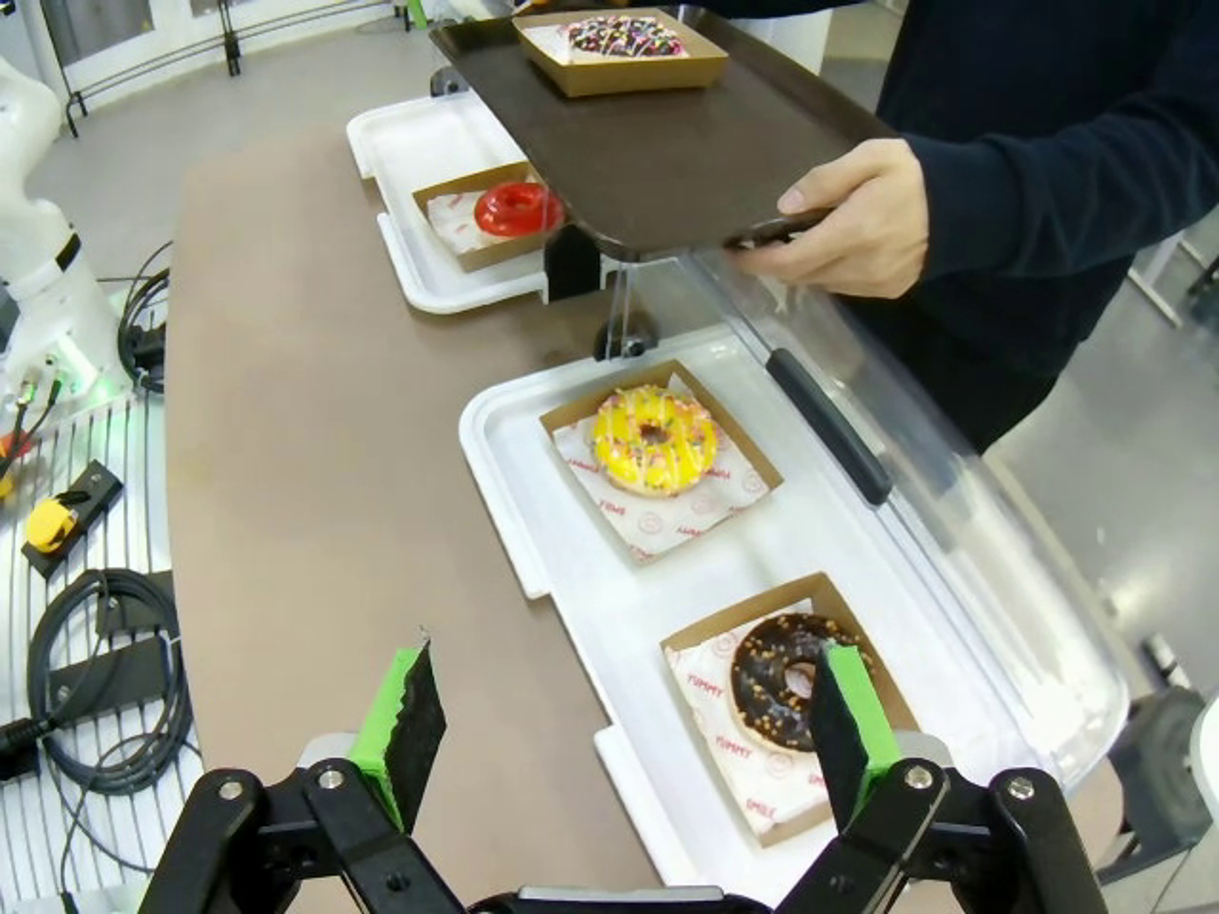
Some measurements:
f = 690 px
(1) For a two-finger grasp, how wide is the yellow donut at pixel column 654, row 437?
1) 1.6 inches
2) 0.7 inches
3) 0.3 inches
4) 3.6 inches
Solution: 4) 3.6 inches
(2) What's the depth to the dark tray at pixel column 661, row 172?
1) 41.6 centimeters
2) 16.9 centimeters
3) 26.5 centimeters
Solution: 1) 41.6 centimeters
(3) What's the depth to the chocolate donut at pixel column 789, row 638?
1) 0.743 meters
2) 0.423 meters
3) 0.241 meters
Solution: 2) 0.423 meters
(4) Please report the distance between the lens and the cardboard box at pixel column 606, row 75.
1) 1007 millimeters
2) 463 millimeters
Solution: 2) 463 millimeters
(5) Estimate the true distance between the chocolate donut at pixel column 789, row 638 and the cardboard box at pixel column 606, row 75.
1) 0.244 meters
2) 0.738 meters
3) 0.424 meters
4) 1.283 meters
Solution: 3) 0.424 meters
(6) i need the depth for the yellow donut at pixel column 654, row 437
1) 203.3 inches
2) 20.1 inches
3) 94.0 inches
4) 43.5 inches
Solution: 2) 20.1 inches
